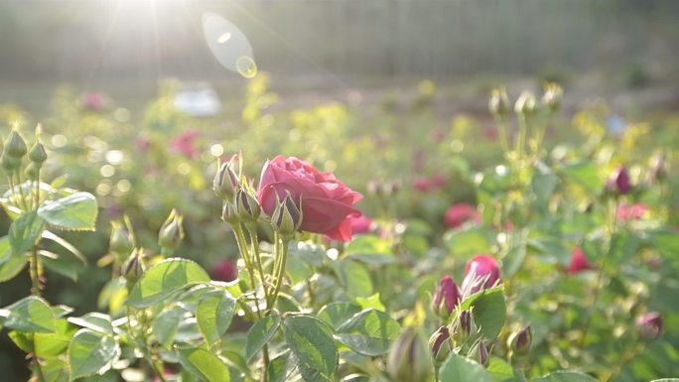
If you measured from the camera, would the surface at [363, 289] or the green leaf at [166, 281] be closer?
[A] the green leaf at [166, 281]
[B] the surface at [363, 289]
Answer:
[A] the green leaf at [166, 281]
In this picture, how far from the camera is the unopened rose bud at [446, 298]?
[A] 0.409 meters
[B] 0.787 meters
Answer:
[B] 0.787 meters
In this picture, how far from the camera is the pink rose bloom at [311, 195]?
[A] 0.738 meters
[B] 1.349 meters
[C] 2.466 meters
[D] 0.403 meters
Answer:
[A] 0.738 meters
Give me the range from the camera to the surface at [365, 249].
[A] 0.528 meters
[B] 0.165 meters
[C] 0.296 meters
[D] 0.944 meters
Answer:
[D] 0.944 meters
Farther one, the surface at [577, 320] or the surface at [134, 268]?
[A] the surface at [134, 268]
[B] the surface at [577, 320]
Answer:
[B] the surface at [577, 320]
Tell me how far it is between the green leaf at [166, 281] and the unopened rose bud at [446, 298].
[A] 0.432 meters
[B] 0.212 meters
Answer:
[B] 0.212 meters
What's the 3D distance the surface at [577, 320] to the pink rose bloom at [311, 195]?
[A] 0.273 meters
[B] 1.488 meters
[C] 0.846 meters
[D] 0.481 meters
Answer:
[D] 0.481 meters
